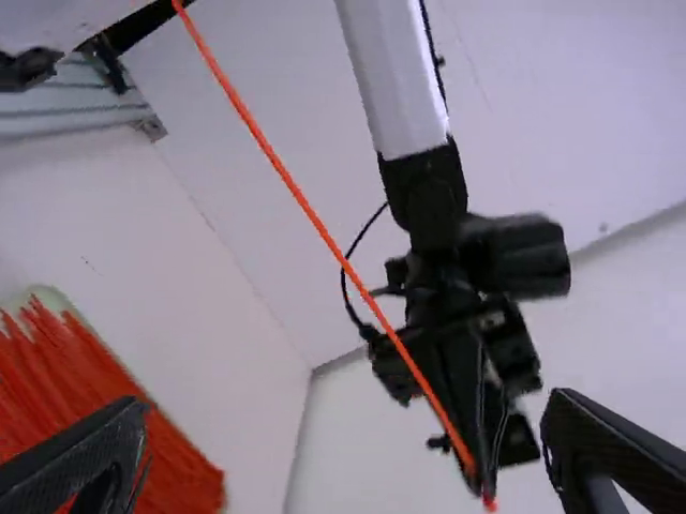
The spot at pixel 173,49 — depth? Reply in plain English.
Depth: 76.7 centimeters.

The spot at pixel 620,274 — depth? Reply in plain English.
Depth: 79.3 centimeters.

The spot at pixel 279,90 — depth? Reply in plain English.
Depth: 78.3 centimeters.

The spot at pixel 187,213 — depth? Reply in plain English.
Depth: 82.7 centimeters.

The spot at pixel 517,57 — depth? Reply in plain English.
Depth: 74.4 centimeters.

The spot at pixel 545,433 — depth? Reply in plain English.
Depth: 9.6 centimeters.

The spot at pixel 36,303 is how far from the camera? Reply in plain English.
Roughly 45.4 centimeters.

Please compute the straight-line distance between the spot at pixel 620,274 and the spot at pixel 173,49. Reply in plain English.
The distance is about 93.8 centimeters.

